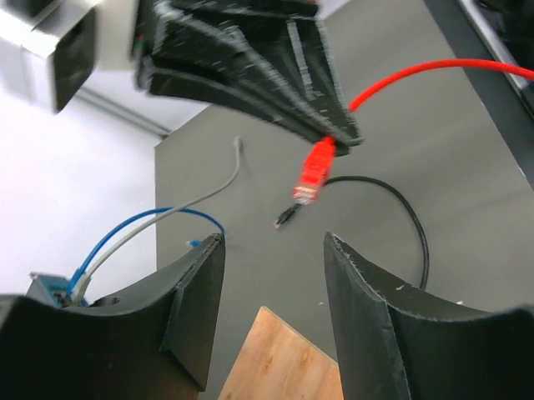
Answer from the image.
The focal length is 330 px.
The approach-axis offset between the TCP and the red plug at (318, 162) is 3.8 cm.
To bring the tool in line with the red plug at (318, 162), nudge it right.
